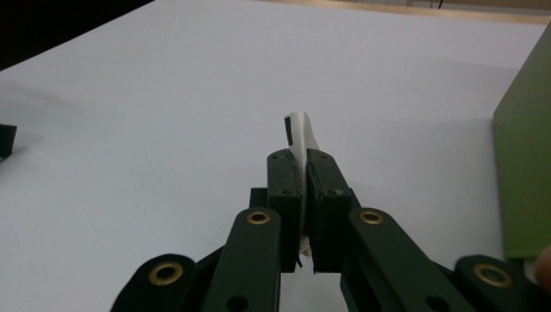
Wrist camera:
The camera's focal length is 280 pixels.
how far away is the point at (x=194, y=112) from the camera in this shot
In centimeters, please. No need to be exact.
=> 23 centimeters
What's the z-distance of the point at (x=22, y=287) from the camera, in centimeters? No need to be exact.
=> 14 centimeters
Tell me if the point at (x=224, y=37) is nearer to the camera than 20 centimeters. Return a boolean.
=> False
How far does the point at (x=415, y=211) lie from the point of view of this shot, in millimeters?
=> 157 millimeters
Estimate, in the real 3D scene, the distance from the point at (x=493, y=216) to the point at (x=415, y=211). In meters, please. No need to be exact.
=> 0.04 meters
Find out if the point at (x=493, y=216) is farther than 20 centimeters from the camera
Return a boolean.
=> False
